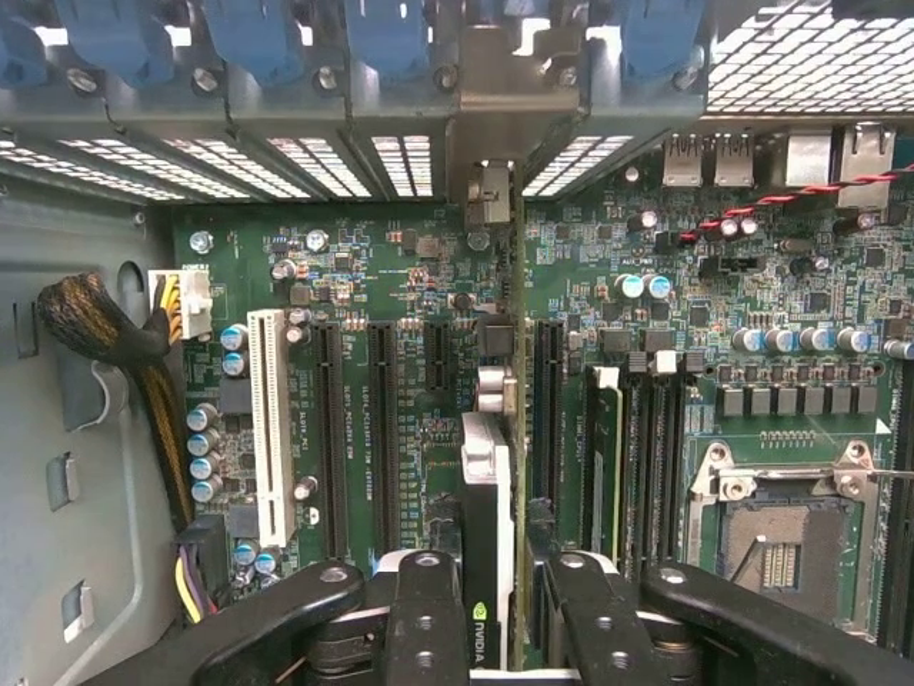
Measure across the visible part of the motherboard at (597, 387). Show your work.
Real size ≈ 27.4 cm
Opposite edges: (184, 358), (896, 409)
Size in pixels = √((896 - 184)² + (409 - 358)²) = 714 px
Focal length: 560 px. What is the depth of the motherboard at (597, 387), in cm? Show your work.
Depth = focal length × real size / size in pixels = 560 × 27.4 / 714 = 21.5 cm
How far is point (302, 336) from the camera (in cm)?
19.7
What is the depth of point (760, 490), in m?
0.218
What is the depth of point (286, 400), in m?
0.207
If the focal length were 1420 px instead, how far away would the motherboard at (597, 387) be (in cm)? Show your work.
Depth = focal length × real size / size in pixels = 1420 × 27.4 / 714 = 54.5 cm
